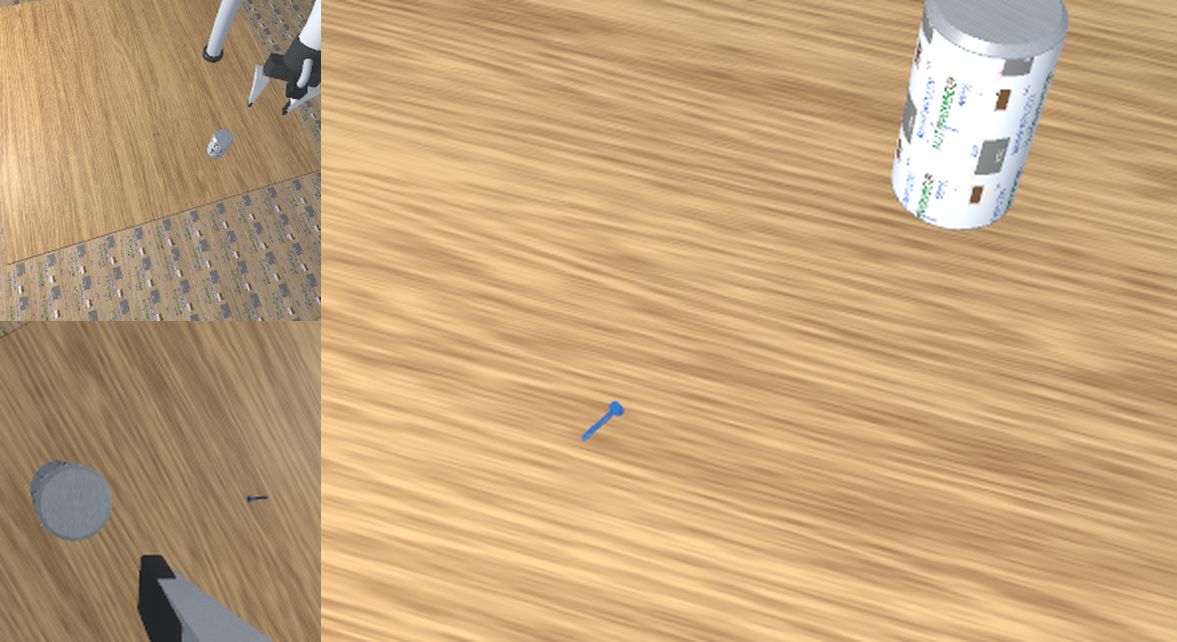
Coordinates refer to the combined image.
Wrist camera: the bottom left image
The range from the camera to the can near (x=70, y=500) is 12.9 in.
Measured from the camera, point (x=289, y=323) is 20.6 in away.
The distance between the lens and point (x=308, y=461) is 21.5 in.
Of point (x=118, y=536) and point (x=290, y=631), the camera is farther from point (x=290, y=631).
The straight-line distance between the can near (x=70, y=500) and point (x=290, y=631) is 14.1 in.
The depth of point (x=256, y=467) is 20.6 in.
From the look of it, point (x=296, y=409) is 21.1 in from the camera.
Measured point to point, point (x=296, y=409) and point (x=118, y=536) are 10.2 in apart.
